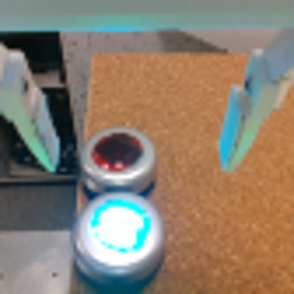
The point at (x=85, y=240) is 39 mm above the tabletop.
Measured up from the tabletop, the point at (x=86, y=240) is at 39 mm.
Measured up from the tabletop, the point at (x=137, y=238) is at 39 mm.
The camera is 274 mm above the tabletop.
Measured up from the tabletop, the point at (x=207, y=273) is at 0 mm.
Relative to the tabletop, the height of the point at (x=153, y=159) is 36 mm.
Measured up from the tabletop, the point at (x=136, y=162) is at 38 mm.
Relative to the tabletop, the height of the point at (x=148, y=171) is 33 mm.
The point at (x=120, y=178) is 36 mm above the tabletop.
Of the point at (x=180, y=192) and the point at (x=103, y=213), the point at (x=180, y=192) is lower.
